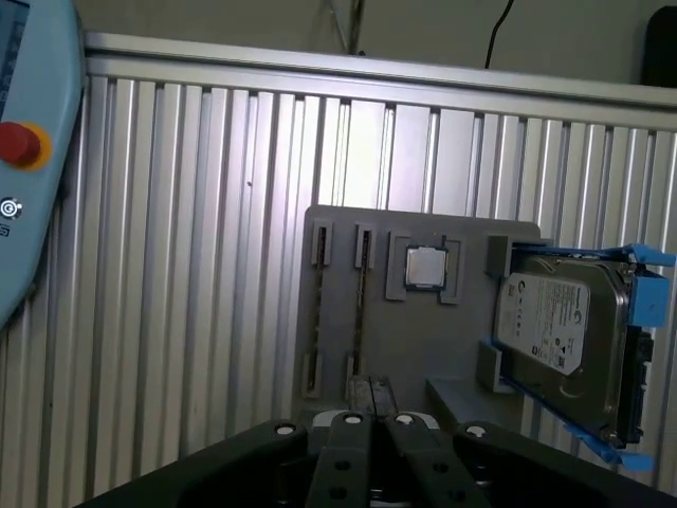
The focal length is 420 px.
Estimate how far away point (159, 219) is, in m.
0.36
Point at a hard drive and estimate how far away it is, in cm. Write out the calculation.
Position in the image: (569, 338)
Edges: (561, 417), (587, 255)
Apparent size = sqrt((587 - 561)^2 + (417 - 255)^2) = 164 px
Physical size: about 10.3 cm
Depth = focal length * physical size / apparent size = 420 * 10.3 / 164 = 26.4 cm
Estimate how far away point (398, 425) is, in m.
0.11
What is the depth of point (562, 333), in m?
0.27
